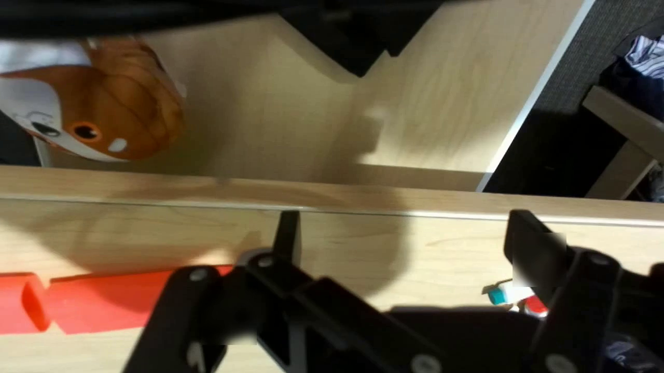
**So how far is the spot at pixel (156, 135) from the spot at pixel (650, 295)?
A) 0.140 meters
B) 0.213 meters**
B

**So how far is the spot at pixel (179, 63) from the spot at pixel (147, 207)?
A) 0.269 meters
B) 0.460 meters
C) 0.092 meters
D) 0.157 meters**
C

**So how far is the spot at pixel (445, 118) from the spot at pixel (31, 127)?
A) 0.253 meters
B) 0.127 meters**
A

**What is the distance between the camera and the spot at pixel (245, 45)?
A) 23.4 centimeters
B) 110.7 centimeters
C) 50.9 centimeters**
A

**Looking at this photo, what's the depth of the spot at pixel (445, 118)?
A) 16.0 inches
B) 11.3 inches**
B

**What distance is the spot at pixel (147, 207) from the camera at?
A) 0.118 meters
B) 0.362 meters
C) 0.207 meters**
C

